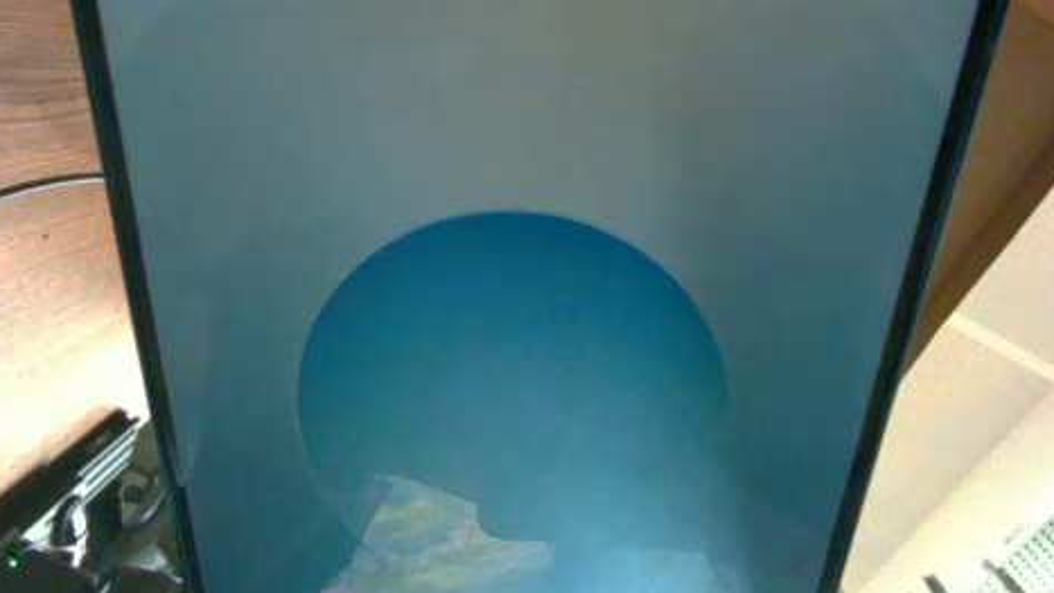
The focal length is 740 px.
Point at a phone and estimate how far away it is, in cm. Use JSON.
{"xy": [531, 199], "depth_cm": 7.1}
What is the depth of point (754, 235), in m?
0.072
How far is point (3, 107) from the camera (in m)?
0.351
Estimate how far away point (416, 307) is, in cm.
7.6
